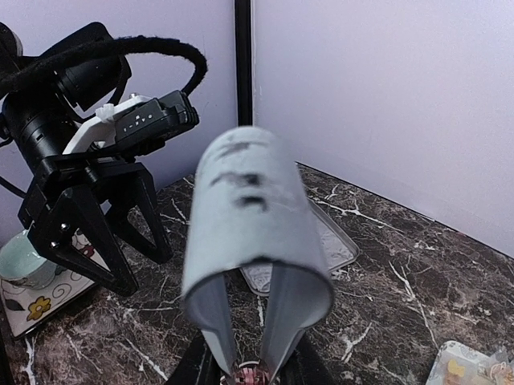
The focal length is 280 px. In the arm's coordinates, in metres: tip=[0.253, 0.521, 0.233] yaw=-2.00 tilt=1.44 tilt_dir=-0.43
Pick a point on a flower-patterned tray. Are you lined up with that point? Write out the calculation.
Flower-patterned tray: at (27, 306)
Spot straight below the gripper: below the picture
Gap right in the picture ≈ -0.337 m
Gap up in the picture ≈ 0.105 m
Picture right, in the arm's axes = (cos(yaw), sin(yaw)) = (cos(-2.00), sin(-2.00)) = (-0.416, -0.909)
Picture up, in the arm's axes = (-sin(yaw), cos(yaw)) = (0.909, -0.416)
Move = gap right · picture right + gap up · picture up = -0.337 · (-0.416, -0.909) + 0.105 · (0.909, -0.416) = (0.236, 0.263) m
Goal = tip + move = (0.253, 0.521) + (0.236, 0.263) = (0.489, 0.784) m
Distance to move = √(0.236² + 0.263²) = 0.353 m
Lined up (within 0.02 m)? 0.353 ≥ 0.02, so no
